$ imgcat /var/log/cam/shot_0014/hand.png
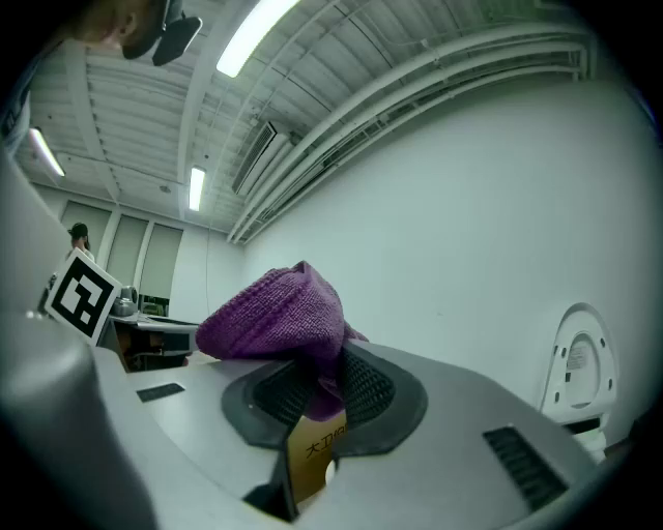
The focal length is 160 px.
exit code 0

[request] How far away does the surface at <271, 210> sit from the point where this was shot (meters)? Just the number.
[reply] 2.25
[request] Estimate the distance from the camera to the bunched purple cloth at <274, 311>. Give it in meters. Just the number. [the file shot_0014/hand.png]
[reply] 0.08
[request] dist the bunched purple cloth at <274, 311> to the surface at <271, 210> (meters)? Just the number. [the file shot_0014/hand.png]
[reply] 2.49
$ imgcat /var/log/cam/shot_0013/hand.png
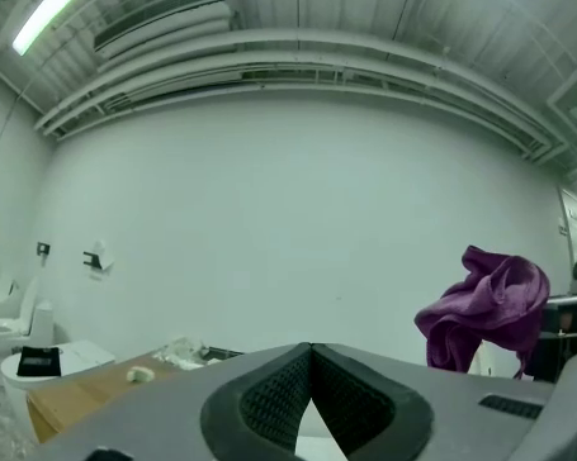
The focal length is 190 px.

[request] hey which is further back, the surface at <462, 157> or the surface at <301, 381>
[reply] surface at <462, 157>
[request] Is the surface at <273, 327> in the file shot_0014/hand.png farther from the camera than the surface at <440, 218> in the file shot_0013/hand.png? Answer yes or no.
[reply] No
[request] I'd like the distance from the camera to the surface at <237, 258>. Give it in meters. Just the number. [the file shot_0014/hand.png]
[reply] 3.21
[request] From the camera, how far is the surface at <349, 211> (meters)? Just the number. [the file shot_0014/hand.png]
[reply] 1.29
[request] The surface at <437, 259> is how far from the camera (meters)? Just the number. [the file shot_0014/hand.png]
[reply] 0.77
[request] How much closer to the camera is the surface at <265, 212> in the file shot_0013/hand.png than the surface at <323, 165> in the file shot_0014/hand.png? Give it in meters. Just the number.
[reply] 0.45
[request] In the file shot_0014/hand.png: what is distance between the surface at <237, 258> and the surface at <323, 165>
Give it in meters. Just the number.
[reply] 2.81
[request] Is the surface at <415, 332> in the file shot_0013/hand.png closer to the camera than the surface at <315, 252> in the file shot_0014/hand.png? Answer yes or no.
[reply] Yes
